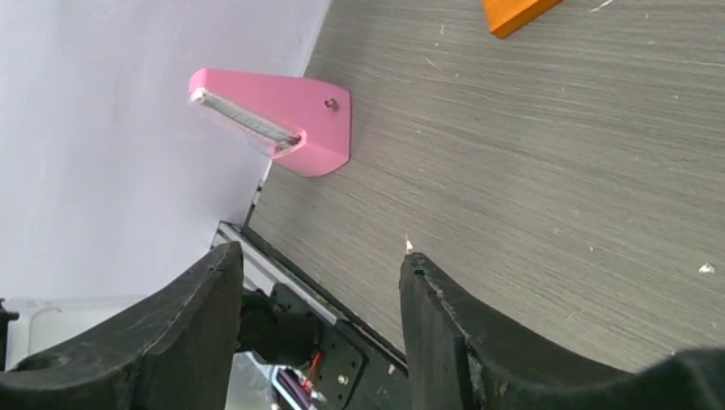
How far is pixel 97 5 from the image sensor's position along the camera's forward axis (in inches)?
27.85

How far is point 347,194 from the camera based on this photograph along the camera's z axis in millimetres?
701

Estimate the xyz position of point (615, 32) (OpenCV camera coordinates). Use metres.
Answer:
(0.214, -0.146, 0.486)

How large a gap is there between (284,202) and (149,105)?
23.7 centimetres

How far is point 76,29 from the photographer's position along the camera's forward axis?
700mm

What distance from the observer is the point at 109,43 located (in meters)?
0.730

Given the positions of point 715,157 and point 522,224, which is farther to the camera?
point 522,224

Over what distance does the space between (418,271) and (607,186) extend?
15.20 inches

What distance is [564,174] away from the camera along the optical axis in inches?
19.43

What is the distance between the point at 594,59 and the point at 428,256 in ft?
0.786

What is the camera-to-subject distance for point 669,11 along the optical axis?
0.455 metres

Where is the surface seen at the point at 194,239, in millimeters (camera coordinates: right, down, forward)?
(-271, 55, 897)

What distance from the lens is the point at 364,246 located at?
659 millimetres

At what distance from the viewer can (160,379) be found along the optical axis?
0.074 m

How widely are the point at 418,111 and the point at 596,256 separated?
26.3cm

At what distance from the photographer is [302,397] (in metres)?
0.678

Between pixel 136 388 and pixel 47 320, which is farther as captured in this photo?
pixel 47 320

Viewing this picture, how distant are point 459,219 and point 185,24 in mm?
489

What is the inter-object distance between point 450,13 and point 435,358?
594 millimetres

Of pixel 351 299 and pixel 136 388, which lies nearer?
pixel 136 388

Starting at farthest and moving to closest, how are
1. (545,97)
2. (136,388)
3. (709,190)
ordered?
(545,97), (709,190), (136,388)

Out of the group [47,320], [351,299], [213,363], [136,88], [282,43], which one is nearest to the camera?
[213,363]

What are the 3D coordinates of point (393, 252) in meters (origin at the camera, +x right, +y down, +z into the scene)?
(0.032, 0.051, 0.622)
